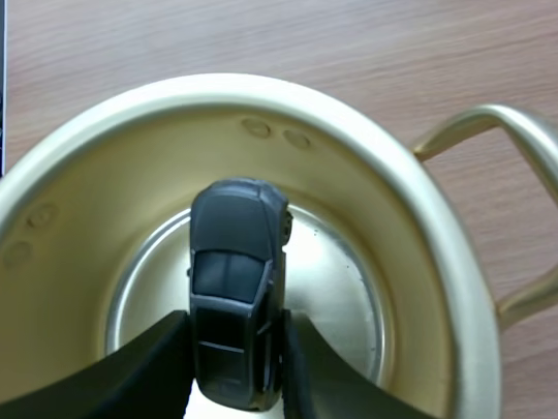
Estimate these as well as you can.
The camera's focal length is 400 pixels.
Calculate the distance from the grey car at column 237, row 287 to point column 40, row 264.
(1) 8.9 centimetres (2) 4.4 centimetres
(1) 8.9 centimetres
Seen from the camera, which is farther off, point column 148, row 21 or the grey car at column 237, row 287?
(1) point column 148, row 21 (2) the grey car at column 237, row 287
(1) point column 148, row 21
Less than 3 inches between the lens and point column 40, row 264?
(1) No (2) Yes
(1) No
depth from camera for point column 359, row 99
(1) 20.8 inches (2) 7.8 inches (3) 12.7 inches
(2) 7.8 inches
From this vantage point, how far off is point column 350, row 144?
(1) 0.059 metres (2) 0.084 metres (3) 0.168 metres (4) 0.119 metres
(4) 0.119 metres
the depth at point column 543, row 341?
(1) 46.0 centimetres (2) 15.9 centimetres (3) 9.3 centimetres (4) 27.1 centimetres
(2) 15.9 centimetres
